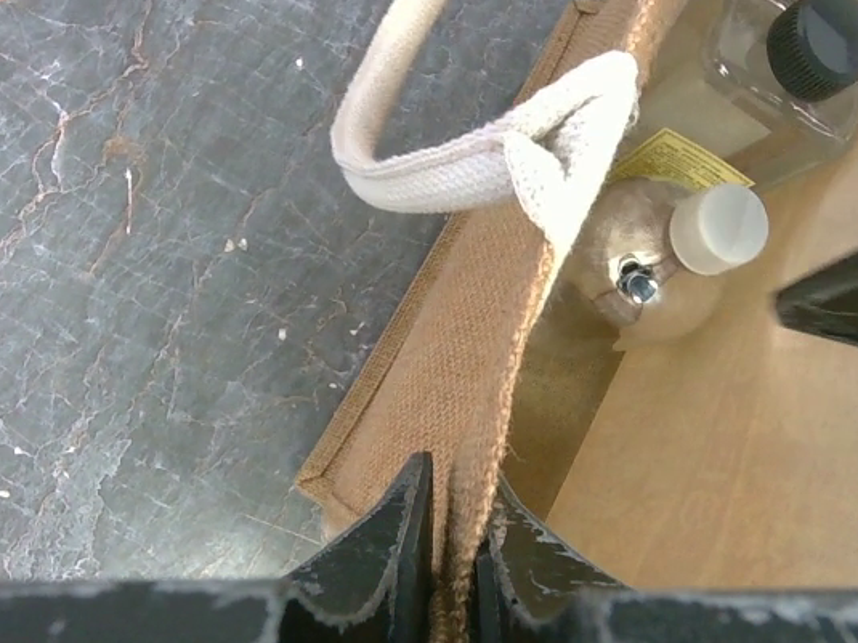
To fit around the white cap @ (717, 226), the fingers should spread 4 centimetres.
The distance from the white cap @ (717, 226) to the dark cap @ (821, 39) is 7 centimetres.
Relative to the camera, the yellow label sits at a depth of 28 centimetres.
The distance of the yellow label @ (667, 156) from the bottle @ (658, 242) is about 6 centimetres.
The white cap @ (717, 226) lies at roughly 22 centimetres from the camera.
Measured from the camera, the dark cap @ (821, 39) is 21 centimetres away.
